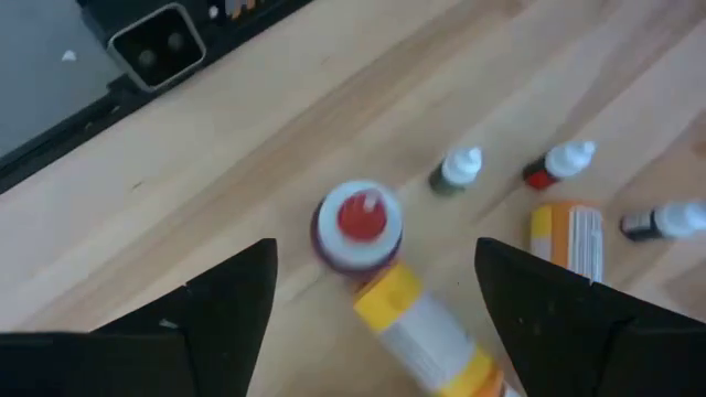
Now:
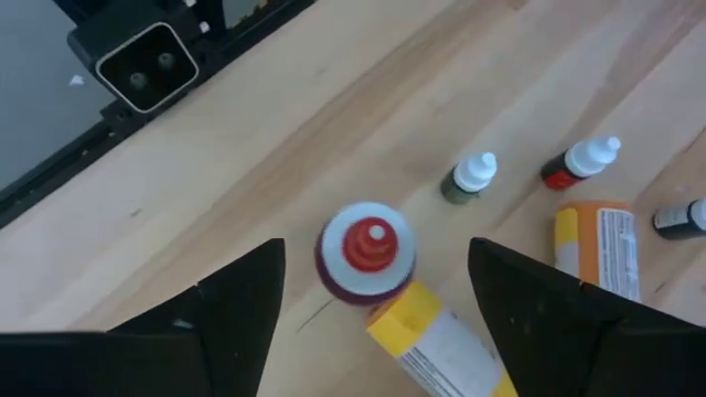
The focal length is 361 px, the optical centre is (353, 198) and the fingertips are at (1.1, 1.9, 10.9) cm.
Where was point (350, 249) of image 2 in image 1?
[343, 221]
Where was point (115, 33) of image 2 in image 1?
[129, 10]
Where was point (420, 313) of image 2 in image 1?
[403, 293]
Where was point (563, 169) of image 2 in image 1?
[542, 170]
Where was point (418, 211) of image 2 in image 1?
[407, 199]
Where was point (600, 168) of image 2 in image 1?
[576, 170]
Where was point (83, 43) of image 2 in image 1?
[96, 17]
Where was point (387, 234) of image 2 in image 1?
[378, 207]
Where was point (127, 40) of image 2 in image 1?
[142, 17]
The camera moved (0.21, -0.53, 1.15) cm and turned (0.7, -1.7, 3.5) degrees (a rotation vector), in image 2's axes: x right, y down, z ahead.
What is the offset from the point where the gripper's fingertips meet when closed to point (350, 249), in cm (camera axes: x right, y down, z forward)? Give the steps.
Match in image 1: (343, 221)
Lens distortion: small
Corrected for the turn = (343, 221) rotated by (-0.7, 1.7, -3.5) degrees = (355, 226)
Parallax in y = 226 - 249 = -23 px
Pixels from centre = 226 - 198 = 28 px
Depth = (focal length · move down - pixels from centre · move ahead) / parallax = (361 · (-0.53) - 28 · 1.15) / (-23) = (-191.33 - 32.2) / (-23) = -223.53 / (-23) = 9.7 cm
Right of the camera = (x - centre x) · depth / focal length = (350 - 353) · 9.7 / 361 = -0.1 cm
Down from the camera = (y - centre y) · depth / focal length = (249 - 198) · 9.7 / 361 = 1.4 cm
From the fingertips = (right, down, depth) - fingertips = (-0.1, 1.4, 9.7) - (1.1, 1.9, 10.9) = (-1.2, -0.5, -1.2) cm
Would the fingertips close on that exact spot? yes
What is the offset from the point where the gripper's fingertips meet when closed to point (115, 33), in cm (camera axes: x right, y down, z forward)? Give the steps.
Match in image 1: (129, 10)
Lens distortion: small
Corrected for the turn = (129, 10) rotated by (-0.7, 1.7, -3.5) degrees = (134, 32)
Parallax in x = 134 - 115 = 19 px
Pixels from centre = 134 - 353 = -219 px
Depth = (focal length · move right - pixels from centre · move ahead) / parallax = (361 · 0.21 - (-219) · 1.15) / 19 = (75.81 - (-251.85)) / 19 = 327.66 / 19 = 17.2 cm
Right of the camera ≈ -11.5 cm
Down from the camera ≈ -8.0 cm
From the fingertips = (right, down, depth) - fingertips = (-11.5, -8.0, 17.2) - (1.1, 1.9, 10.9) = (-12.6, -9.9, 6.3) cm
Would the fingertips close on that exact spot? no
